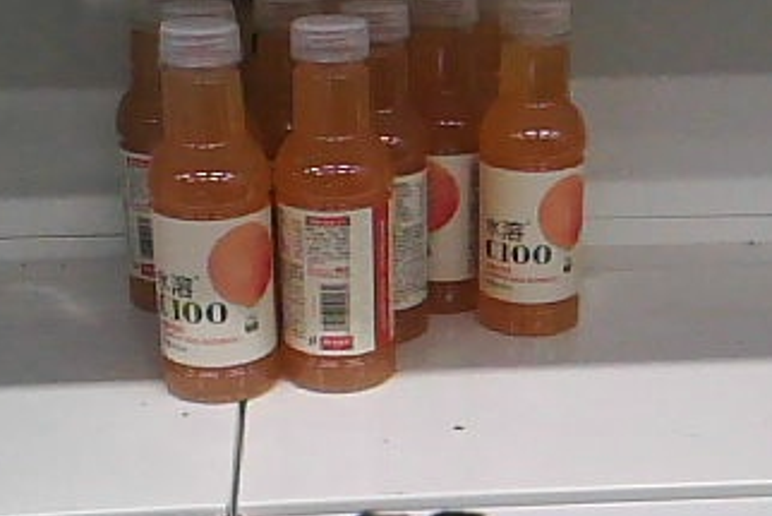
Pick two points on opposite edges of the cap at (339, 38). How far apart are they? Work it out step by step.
Actual span ≈ 3.8 cm
Edge pixels: (291, 38), (368, 38)
Span in pixels = 368 − 291 = 77 px
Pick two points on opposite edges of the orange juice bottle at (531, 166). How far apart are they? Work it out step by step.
Actual span ≈ 5.9 cm
Edge pixels: (480, 165), (580, 167)
Span in pixels = √((580 − 480)² + (167 − 165)²) = 100 px
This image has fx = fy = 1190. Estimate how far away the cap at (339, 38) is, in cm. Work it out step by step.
Distance = focal length × actual span / span in pixels = 1190 × 3.8 / 77 = 58.7 cm
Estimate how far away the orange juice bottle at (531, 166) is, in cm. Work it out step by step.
Distance = focal length × actual span / span in pixels = 1190 × 5.9 / 100 = 70.2 cm
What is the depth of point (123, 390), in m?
0.655
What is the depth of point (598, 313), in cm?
75.8
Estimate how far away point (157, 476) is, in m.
0.571
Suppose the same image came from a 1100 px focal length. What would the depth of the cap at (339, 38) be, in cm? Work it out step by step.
Distance = focal length × actual span / span in pixels = 1100 × 3.8 / 77 = 54.3 cm
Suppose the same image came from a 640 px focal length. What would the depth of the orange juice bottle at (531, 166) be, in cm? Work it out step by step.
Distance = focal length × actual span / span in pixels = 640 × 5.9 / 100 = 37.8 cm
